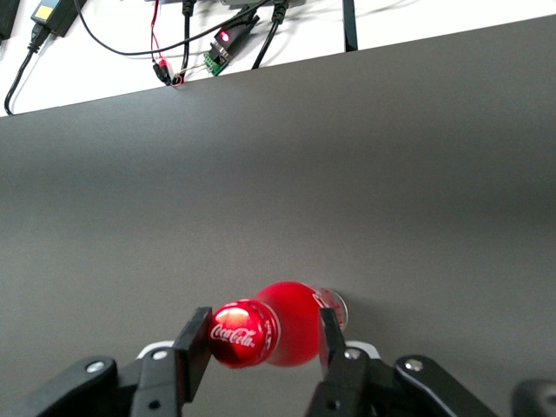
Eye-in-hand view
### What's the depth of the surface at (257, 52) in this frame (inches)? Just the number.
15.9

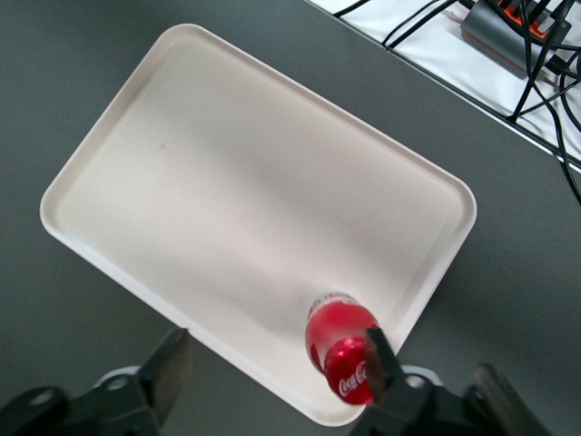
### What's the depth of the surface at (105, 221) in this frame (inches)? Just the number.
14.0

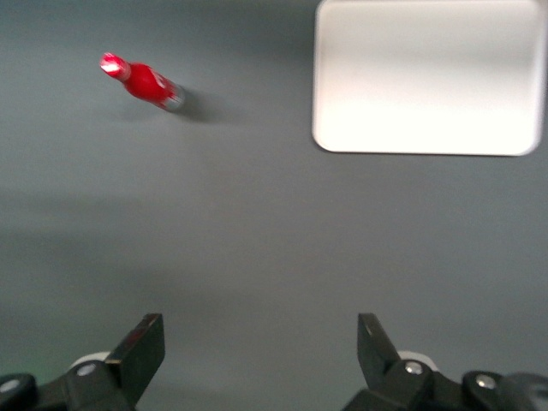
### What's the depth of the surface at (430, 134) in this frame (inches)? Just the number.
22.6

